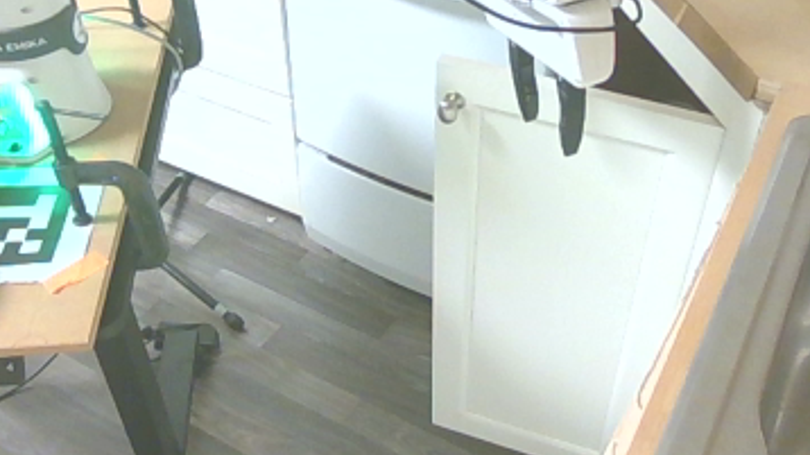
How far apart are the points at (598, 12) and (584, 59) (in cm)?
4.3
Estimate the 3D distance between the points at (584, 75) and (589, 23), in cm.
4.7
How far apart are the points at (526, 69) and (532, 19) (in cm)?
9.0
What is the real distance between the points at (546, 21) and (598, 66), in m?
0.073
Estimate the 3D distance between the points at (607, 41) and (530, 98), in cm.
17.6
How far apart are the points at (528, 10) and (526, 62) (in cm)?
8.0
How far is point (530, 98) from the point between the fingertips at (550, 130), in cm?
4.4
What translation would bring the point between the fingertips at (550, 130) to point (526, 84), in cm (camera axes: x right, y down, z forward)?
-2.6, -4.8, 0.8
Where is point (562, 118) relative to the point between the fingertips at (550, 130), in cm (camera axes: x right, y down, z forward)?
0.6, -1.0, -6.0
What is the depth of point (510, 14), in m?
0.896
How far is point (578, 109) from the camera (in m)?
0.866
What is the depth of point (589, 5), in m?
0.778
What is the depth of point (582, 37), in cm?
77.7
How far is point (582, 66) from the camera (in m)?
0.787
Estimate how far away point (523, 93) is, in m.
0.943
